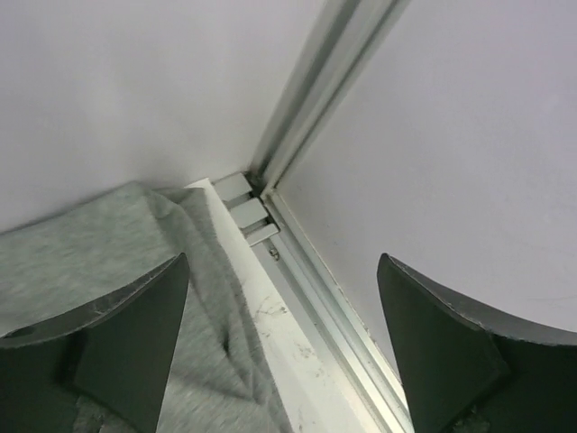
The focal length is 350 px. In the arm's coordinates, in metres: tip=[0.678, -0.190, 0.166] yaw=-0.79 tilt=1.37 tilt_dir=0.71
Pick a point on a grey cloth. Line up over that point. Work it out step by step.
Grey cloth: pixel (63, 262)
Going straight down, the gripper lands at: (226, 324)
Gap right in the image ≈ -0.118 m
Gap up in the image ≈ 0.039 m
Image right, in the arm's axes = (cos(yaw), sin(yaw)) = (cos(-0.79), sin(-0.79)) = (0.704, -0.710)
Image up, in the arm's axes = (-sin(yaw), cos(yaw)) = (0.710, 0.704)
Move = gap right × image right + gap up × image up = -0.118 × (0.704, -0.710) + 0.039 × (0.710, 0.704) = (-0.055, 0.111) m
Goal = tip + move = (0.678, -0.190) + (-0.055, 0.111) = (0.623, -0.079) m
Length of the move = √((-0.055)² + 0.111²) = 0.124 m
Lined up before moving (within 0.02 m)? 0.124 ≥ 0.02, so no
